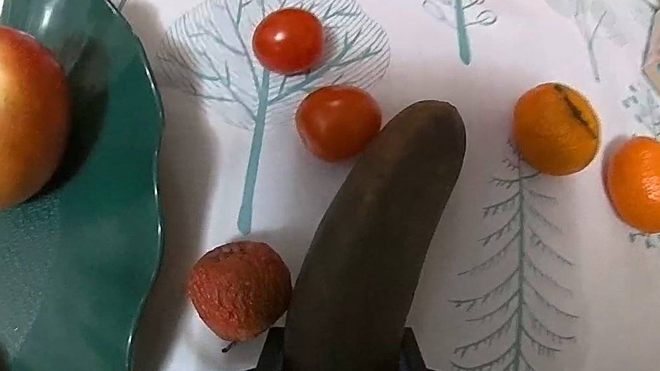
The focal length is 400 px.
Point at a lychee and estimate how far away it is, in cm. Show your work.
Location: (240, 290)
Edges: (199, 317), (283, 260)
Apparent size = sqrt((283 - 199)^2 + (317 - 260)^2) = 102 px
Real size: about 3.0 cm
Depth = focal length * real size / apparent size = 400 * 3.0 / 102 = 11.8 cm
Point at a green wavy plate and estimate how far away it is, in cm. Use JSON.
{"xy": [61, 267], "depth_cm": 12.0}
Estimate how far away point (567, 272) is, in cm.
15.3
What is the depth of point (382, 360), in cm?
10.1
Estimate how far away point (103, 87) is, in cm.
12.5
